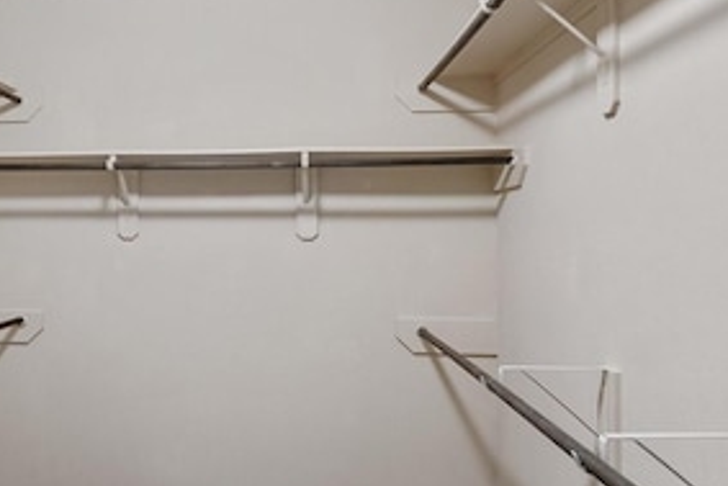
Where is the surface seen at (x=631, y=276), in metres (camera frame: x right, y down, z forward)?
(0.57, 0.08, 1.56)

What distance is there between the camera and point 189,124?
2225 mm

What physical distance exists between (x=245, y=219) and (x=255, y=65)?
0.64m

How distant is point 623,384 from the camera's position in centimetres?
158

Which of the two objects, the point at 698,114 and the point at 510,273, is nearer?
the point at 698,114

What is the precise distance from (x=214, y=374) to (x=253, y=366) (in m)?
0.16

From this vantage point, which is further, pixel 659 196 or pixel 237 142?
pixel 237 142

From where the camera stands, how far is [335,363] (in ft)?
7.65

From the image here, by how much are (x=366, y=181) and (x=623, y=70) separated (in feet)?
3.22

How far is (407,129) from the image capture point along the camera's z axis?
94.3 inches

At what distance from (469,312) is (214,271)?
1.02 m

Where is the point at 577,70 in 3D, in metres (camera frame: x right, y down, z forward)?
(0.54, -0.49, 1.83)

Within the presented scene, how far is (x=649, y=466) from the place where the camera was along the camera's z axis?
1.44 metres

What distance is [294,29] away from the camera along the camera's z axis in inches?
90.9

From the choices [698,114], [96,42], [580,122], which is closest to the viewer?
[698,114]

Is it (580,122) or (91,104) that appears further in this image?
(91,104)

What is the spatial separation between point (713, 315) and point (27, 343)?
223 cm

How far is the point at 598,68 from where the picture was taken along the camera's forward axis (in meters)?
1.69

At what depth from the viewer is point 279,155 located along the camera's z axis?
81.3 inches

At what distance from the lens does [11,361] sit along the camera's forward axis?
2083mm

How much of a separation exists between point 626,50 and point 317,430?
163cm

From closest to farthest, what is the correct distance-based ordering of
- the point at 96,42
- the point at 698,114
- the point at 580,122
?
the point at 698,114 → the point at 580,122 → the point at 96,42

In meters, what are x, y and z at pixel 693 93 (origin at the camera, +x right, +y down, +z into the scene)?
(0.60, -0.30, 1.36)
